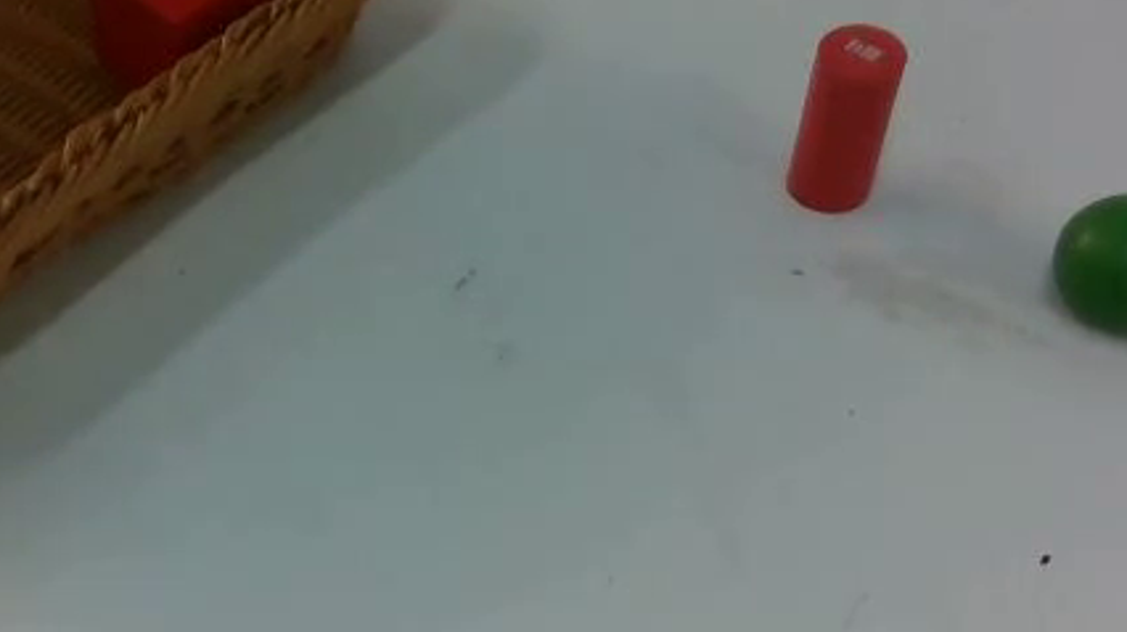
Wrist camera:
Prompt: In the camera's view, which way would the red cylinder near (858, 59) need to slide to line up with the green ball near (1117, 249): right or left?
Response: right

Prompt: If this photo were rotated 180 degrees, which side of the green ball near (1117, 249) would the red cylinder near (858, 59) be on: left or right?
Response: right

